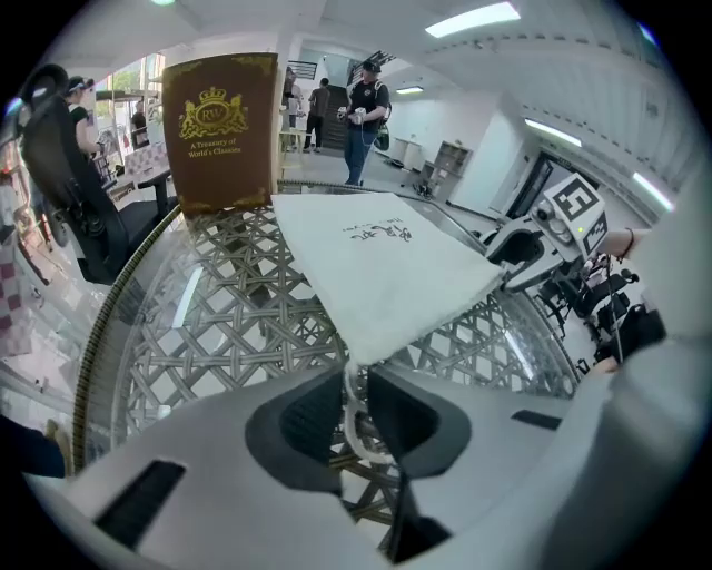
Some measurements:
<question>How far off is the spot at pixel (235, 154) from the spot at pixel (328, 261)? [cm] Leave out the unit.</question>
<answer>21</answer>
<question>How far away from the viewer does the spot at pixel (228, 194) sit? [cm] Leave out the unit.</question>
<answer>20</answer>
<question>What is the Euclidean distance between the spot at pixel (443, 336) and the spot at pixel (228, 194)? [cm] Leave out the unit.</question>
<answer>35</answer>
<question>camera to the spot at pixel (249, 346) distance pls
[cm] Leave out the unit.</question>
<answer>11</answer>
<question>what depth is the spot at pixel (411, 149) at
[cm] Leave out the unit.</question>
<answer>356</answer>
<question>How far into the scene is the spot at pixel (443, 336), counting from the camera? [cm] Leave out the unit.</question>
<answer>16</answer>
